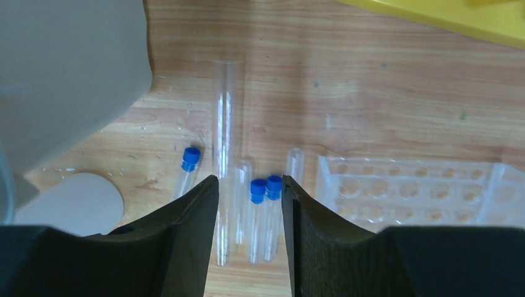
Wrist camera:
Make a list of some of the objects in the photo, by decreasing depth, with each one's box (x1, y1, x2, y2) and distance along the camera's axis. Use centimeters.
blue-capped test tube: [246, 179, 266, 264], 23.3 cm
blue-capped test tube: [262, 176, 282, 262], 22.9 cm
blue-capped test tube: [170, 147, 201, 202], 22.6 cm
clear plastic tube: [232, 160, 252, 244], 21.9 cm
clear plastic tube: [285, 147, 305, 185], 21.0 cm
clear plastic tube: [212, 60, 236, 266], 20.8 cm

